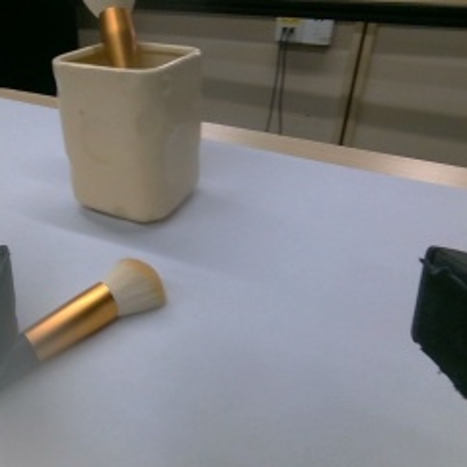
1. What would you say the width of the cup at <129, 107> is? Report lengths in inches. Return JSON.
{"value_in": 3.7}
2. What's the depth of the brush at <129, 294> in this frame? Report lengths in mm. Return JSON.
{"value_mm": 221}
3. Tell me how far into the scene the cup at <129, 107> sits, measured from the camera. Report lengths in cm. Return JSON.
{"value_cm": 25.3}
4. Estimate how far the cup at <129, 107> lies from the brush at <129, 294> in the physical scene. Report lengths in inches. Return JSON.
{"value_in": 4.4}
